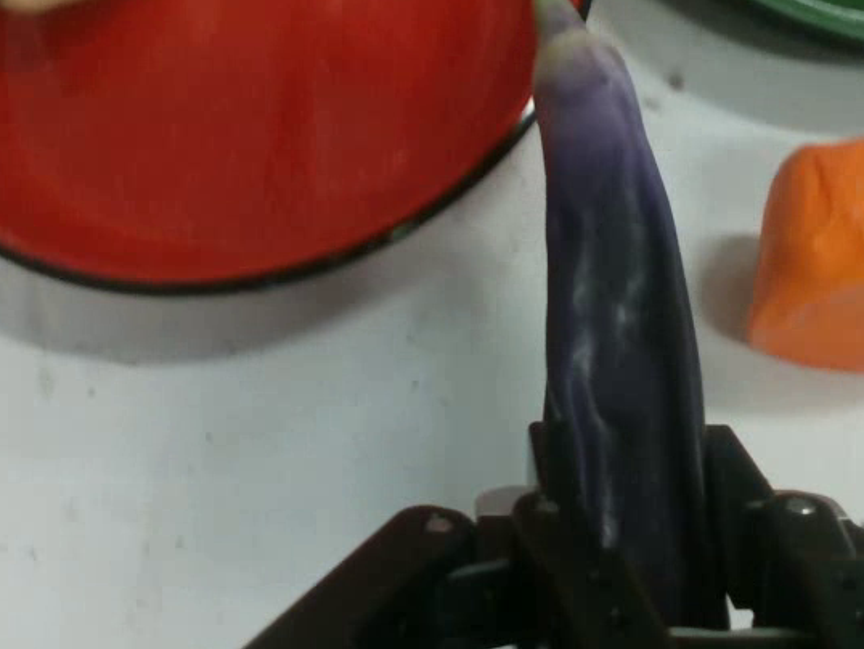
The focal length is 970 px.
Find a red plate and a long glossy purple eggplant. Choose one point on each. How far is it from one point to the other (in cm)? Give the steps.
Red plate: at (251, 114), depth ~ 33.2 cm
Long glossy purple eggplant: at (622, 360), depth ~ 16.8 cm
Gap across the image ~ 12.5 cm
Depth gap = 33.2 - 16.8 = 16.4 cm
Total distance = sqrt(gap across the image**2 + depth gap**2) = sqrt(12.5**2 + 16.4**2) = 20.6 cm
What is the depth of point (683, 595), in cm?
15.3
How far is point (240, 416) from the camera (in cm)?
29.8
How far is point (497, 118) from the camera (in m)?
0.29
